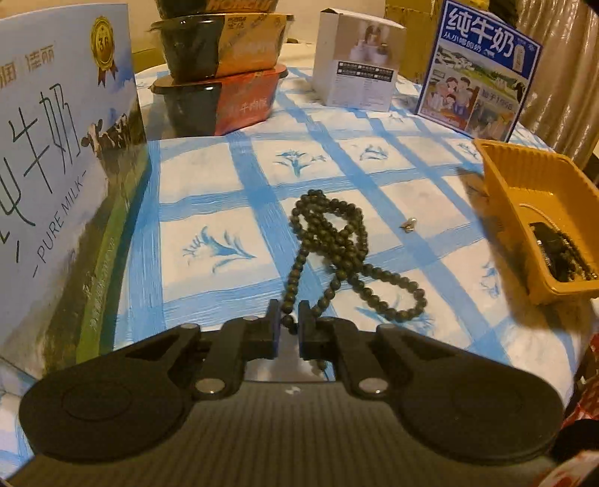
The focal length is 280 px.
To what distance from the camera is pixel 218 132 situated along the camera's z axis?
35.3cm

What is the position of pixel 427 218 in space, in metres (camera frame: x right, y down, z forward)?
(0.145, -0.020, 0.273)

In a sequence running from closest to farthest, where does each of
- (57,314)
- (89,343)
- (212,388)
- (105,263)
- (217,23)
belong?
(212,388)
(57,314)
(89,343)
(105,263)
(217,23)

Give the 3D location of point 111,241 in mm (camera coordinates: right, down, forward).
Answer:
(-134, 3, 176)

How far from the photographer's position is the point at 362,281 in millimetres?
209

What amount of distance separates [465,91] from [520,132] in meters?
0.485

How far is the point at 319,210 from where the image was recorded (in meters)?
0.257

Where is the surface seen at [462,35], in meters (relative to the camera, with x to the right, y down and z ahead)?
(0.329, -0.391, 0.355)

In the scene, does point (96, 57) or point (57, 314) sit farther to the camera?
point (96, 57)

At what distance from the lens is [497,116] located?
0.425 m

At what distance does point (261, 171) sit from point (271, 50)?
0.613ft

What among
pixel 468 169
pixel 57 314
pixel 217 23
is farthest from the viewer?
pixel 468 169

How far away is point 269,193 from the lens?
27.5 centimetres

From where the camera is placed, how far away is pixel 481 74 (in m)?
0.389

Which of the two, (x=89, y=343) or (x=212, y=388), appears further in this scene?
(x=89, y=343)

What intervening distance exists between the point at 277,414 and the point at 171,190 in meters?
0.262

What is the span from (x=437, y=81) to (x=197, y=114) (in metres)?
0.463

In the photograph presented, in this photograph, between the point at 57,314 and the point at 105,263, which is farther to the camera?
the point at 105,263

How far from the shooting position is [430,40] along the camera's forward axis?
25.87 inches

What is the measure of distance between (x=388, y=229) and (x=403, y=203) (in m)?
0.053

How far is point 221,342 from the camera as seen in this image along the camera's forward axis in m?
0.082

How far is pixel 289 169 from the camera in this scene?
0.310 meters

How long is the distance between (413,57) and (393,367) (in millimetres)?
1037
